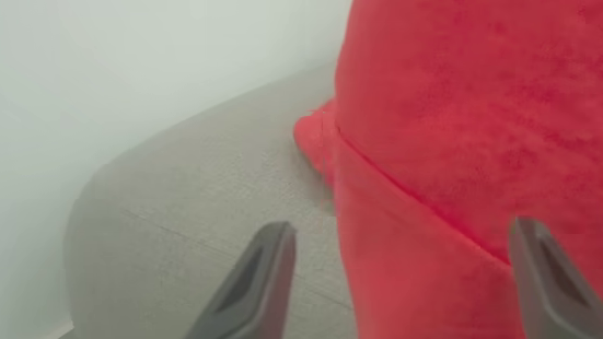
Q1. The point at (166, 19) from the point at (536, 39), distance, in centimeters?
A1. Around 67.4 centimeters.

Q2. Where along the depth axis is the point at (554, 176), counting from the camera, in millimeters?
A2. Looks like 124 millimeters.

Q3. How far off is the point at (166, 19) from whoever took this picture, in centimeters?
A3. Roughly 74.0 centimeters from the viewpoint.

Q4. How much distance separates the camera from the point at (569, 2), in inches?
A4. Roughly 4.7 inches.

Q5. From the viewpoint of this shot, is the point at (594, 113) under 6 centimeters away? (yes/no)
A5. no

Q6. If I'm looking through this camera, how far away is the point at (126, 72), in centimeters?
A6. Its depth is about 72.1 centimeters.

